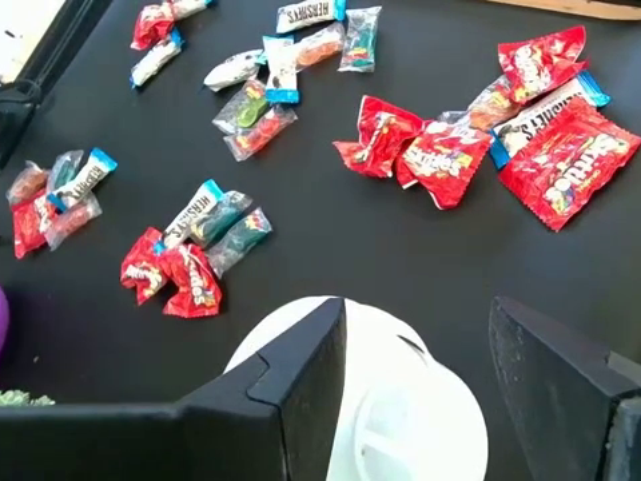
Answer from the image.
Aligning the claw with the red candy located at (569, 161) in the gripper frame takes 0.122 m to the right and 0.000 m up.
The forward distance from the fingertips along the gripper's pointing direction to the red candy located at (569, 161) is 0.213 m.
